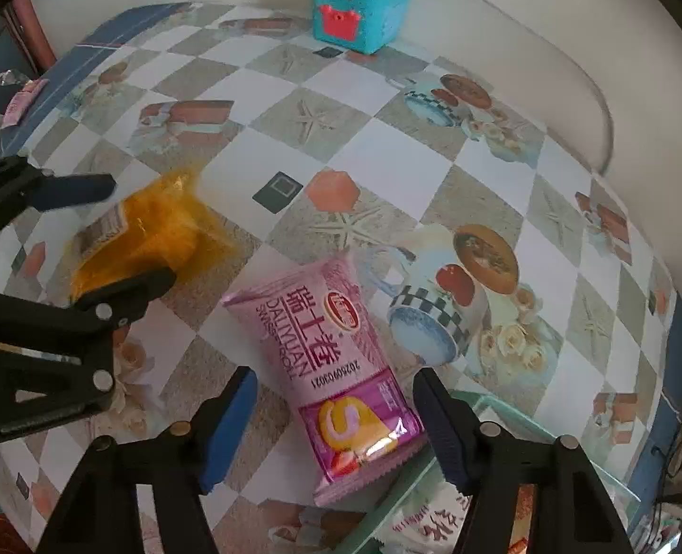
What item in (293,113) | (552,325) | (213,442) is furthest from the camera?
(293,113)

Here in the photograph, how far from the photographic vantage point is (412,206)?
0.569 ft

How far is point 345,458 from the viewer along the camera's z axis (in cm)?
10.1

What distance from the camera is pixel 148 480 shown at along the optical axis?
5.1 centimetres

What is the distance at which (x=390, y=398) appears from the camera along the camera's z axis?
10.8 centimetres

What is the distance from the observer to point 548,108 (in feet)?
0.69

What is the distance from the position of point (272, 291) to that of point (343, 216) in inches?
2.64

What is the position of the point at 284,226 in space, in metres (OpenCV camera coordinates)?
(-0.032, -0.029, 0.161)

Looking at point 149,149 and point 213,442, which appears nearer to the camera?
point 213,442

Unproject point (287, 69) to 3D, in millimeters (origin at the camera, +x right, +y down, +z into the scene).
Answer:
(-45, -183, 206)

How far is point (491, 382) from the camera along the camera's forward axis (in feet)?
0.48

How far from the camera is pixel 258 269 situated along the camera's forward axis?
0.15m

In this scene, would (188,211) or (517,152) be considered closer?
(188,211)

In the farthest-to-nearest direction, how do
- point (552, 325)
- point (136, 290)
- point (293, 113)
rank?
point (293, 113), point (552, 325), point (136, 290)

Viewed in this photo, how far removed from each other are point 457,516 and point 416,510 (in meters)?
0.03

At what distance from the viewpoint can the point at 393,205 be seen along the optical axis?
0.17 m

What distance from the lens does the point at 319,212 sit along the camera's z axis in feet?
0.54

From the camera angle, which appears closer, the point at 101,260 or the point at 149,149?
the point at 101,260

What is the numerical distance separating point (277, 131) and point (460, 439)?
0.20 m

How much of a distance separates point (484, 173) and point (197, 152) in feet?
0.68

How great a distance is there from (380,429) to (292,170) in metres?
0.15

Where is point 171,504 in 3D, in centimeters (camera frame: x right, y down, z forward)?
(-3.7, 4.9, 4.0)

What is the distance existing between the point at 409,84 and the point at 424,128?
0.06m
